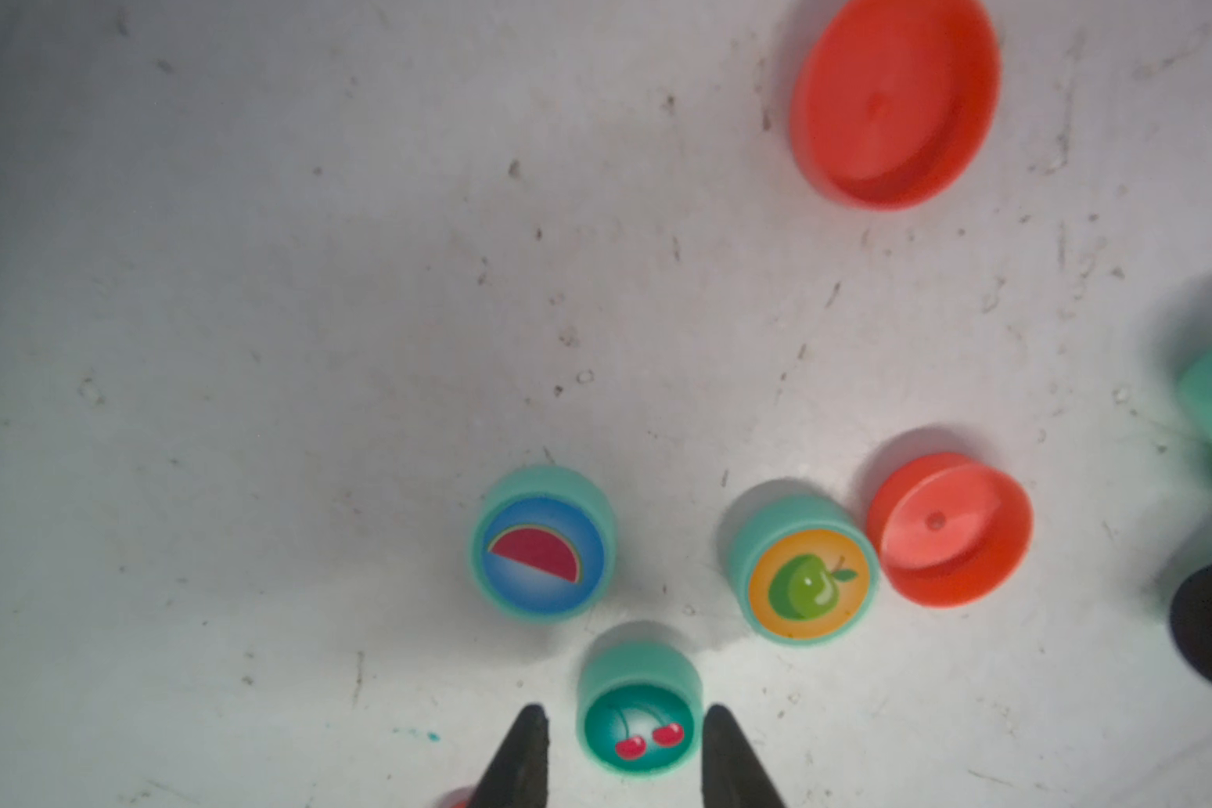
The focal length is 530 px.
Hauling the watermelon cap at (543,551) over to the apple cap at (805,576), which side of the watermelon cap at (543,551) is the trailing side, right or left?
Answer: left
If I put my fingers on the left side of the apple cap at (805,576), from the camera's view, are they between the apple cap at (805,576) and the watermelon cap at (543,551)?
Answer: yes
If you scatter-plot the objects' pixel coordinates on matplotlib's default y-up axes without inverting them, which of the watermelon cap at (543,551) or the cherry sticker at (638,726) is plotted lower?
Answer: the watermelon cap
